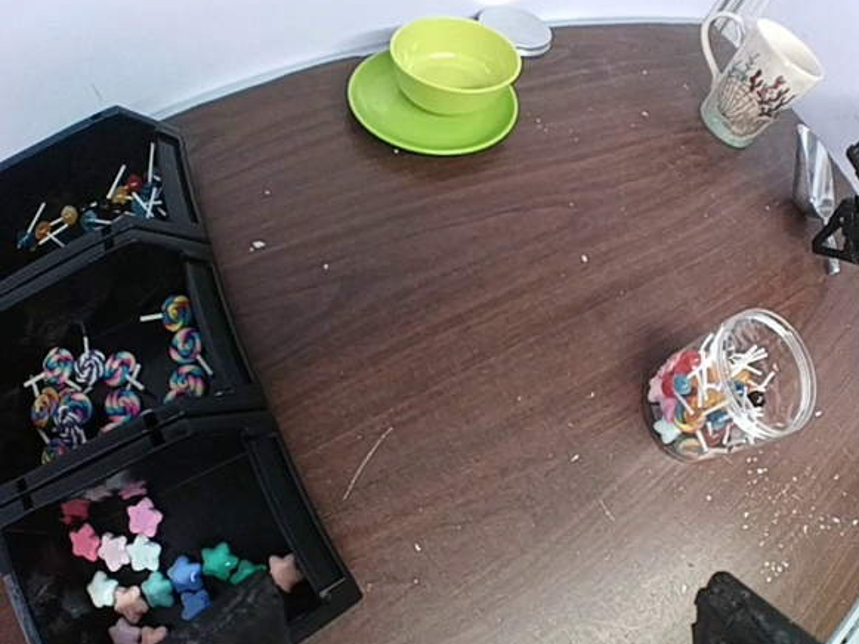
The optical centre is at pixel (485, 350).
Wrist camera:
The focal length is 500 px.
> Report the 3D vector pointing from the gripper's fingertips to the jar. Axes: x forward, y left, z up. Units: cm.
(17.8, -14.4, 2.8)
